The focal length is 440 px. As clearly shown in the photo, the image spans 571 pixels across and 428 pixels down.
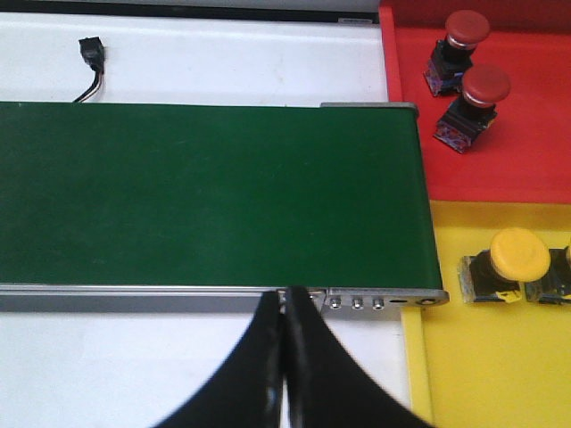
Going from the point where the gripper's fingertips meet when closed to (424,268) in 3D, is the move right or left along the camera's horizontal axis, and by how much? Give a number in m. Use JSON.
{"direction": "right", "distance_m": 0.091}

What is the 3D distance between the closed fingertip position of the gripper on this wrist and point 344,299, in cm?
17.8

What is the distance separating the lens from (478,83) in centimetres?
35.2

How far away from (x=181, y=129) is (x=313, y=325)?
274 millimetres

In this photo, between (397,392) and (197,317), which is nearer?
(397,392)

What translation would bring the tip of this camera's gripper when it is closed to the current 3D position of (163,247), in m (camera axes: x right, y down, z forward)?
(-0.083, -0.002, 0.180)

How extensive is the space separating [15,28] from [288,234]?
15.80 inches

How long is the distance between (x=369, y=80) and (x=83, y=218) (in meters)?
0.305

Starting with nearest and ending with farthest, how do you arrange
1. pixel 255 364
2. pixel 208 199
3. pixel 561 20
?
pixel 255 364, pixel 208 199, pixel 561 20

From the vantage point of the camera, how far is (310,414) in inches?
2.50

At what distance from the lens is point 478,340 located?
0.336m

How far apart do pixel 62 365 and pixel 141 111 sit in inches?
7.86

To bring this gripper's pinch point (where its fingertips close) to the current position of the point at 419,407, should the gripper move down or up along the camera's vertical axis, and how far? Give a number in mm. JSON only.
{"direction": "down", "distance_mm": 103}

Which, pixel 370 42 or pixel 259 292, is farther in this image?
pixel 370 42

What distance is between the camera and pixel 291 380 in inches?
3.56

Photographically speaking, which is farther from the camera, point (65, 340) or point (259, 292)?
point (65, 340)

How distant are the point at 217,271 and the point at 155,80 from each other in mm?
249

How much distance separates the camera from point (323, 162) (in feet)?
1.079

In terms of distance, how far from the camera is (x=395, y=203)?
0.314m

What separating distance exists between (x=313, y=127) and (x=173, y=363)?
207 mm

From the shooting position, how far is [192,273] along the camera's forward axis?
289 mm

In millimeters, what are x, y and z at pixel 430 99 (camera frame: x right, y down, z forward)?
(148, -104, 440)

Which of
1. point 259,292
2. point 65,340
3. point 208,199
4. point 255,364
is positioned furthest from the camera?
point 65,340

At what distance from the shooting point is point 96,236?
0.299m

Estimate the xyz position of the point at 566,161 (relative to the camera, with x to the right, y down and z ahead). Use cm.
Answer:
(26.2, -3.9, 40.8)

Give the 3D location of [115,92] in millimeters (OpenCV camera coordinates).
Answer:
(-167, -111, 442)

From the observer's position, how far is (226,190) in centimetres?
31.7
